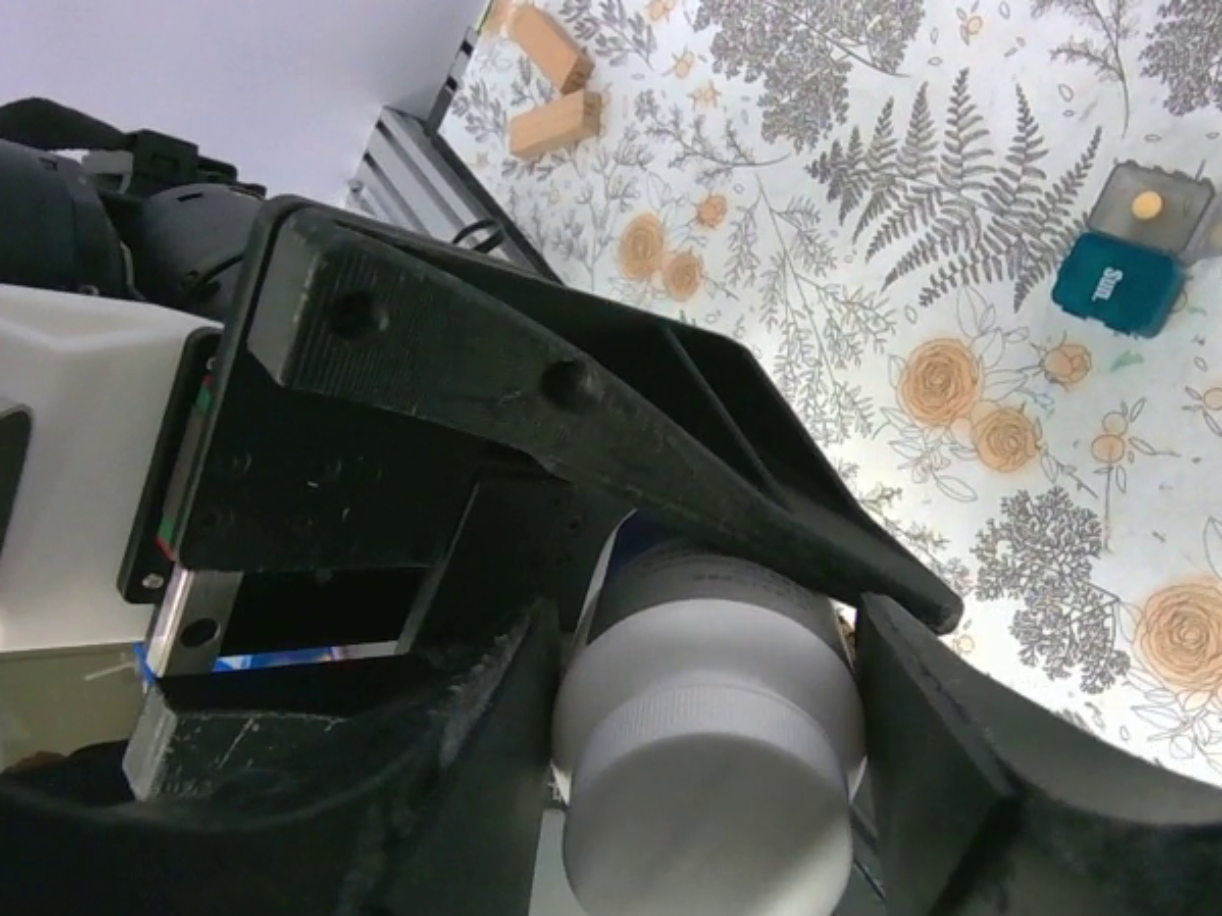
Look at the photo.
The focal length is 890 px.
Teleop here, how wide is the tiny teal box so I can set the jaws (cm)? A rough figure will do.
about 4 cm
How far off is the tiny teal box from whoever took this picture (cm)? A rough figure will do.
about 32 cm
